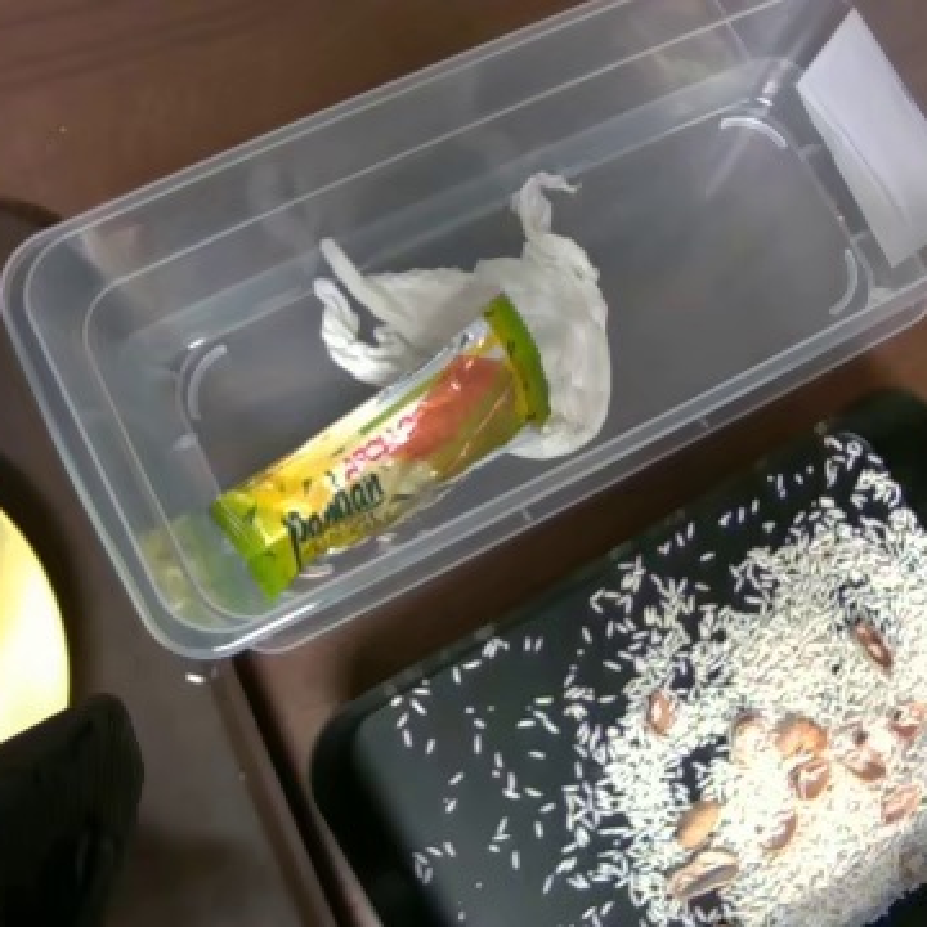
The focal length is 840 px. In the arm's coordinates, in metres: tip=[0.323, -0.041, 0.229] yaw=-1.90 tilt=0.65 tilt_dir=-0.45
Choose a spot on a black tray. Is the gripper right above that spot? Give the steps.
Black tray: pixel (372, 789)
Where the gripper would land: (479, 680)
Gap right in the image ≈ -0.040 m
Gap up in the image ≈ -0.040 m
Image right, in the arm's axes = (cos(yaw), sin(yaw)) = (cos(-1.90), sin(-1.90)) = (-0.323, -0.946)
Image up, in the arm's axes = (-sin(yaw), cos(yaw)) = (0.946, -0.323)
Move = gap right · image right + gap up · image up = -0.040 · (-0.323, -0.946) + (-0.040) · (0.946, -0.323) = (-0.025, 0.051) m
New position = tip + move = (0.323, -0.041) + (-0.025, 0.051) = (0.298, 0.010) m
Length of the move = √((-0.025)² + 0.051²) = 0.057 m
Lined up (within 0.02 m)? 0.057 ≥ 0.02, so no
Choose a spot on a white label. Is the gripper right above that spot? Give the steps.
White label: pixel (892, 158)
Where the gripper would land: (479, 680)
Gap right in the image ≈ 0.159 m
Gap up in the image ≈ 0.206 m
Image right, in the arm's axes = (cos(yaw), sin(yaw)) = (cos(-1.90), sin(-1.90)) = (-0.323, -0.946)
Image up, in the arm's axes = (-sin(yaw), cos(yaw)) = (0.946, -0.323)
Move = gap right · image right + gap up · image up = 0.159 · (-0.323, -0.946) + 0.206 · (0.946, -0.323) = (0.144, -0.217) m
New position = tip + move = (0.323, -0.041) + (0.144, -0.217) = (0.467, -0.258) m
Length of the move = √(0.144² + (-0.217)²) = 0.260 m
Lined up (within 0.02 m)? 0.260 ≥ 0.02, so no
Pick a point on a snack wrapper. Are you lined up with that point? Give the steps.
Snack wrapper: pixel (366, 475)
Where the gripper would land: (479, 680)
Gap right in the image ≈ -0.045 m
Gap up in the image ≈ 0.075 m
Image right, in the arm's axes = (cos(yaw), sin(yaw)) = (cos(-1.90), sin(-1.90)) = (-0.323, -0.946)
Image up, in the arm's axes = (-sin(yaw), cos(yaw)) = (0.946, -0.323)
Move = gap right · image right + gap up · image up = -0.045 · (-0.323, -0.946) + 0.075 · (0.946, -0.323) = (0.085, 0.018) m
New position = tip + move = (0.323, -0.041) + (0.085, 0.018) = (0.408, -0.023) m
Length of the move = √(0.085² + 0.018²) = 0.087 m
Lined up (within 0.02 m)? 0.087 ≥ 0.02, so no
